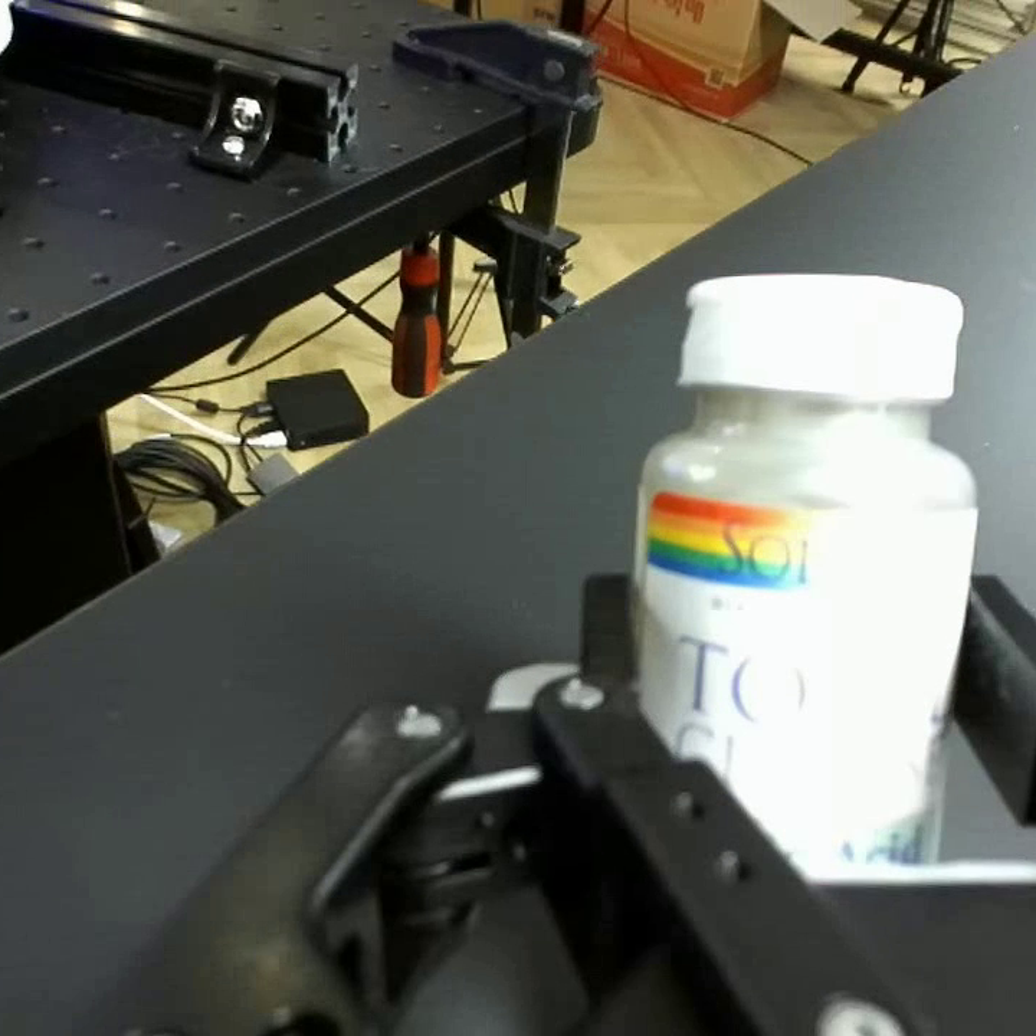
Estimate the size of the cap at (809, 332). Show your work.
Physical size ≈ 3.8 cm
Edges: (688, 323), (956, 344)
Size in the image = √((956 − 688)² + (344 − 323)²) = 269 px
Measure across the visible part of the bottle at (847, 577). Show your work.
Physical size ≈ 4.7 cm
Edges: (637, 563), (967, 586)
Size in the image = √((967 − 637)² + (586 − 563)²) = 331 px
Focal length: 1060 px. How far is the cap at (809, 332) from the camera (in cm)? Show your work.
Distance from the camera = focal length × physical size ÷ size in the image = 1060 × 3.8 ÷ 269 = 15.0 cm
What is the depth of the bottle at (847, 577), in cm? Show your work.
Distance from the camera = focal length × physical size ÷ size in the image = 1060 × 4.7 ÷ 331 = 15.1 cm
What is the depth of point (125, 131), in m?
0.406
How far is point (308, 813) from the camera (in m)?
0.101
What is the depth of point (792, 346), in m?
0.142
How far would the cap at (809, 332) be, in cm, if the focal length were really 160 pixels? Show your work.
Distance from the camera = focal length × physical size ÷ size in the image = 160 × 3.8 ÷ 269 = 2.3 cm
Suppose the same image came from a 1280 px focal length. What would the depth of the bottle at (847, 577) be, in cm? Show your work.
Distance from the camera = focal length × physical size ÷ size in the image = 1280 × 4.7 ÷ 331 = 18.2 cm
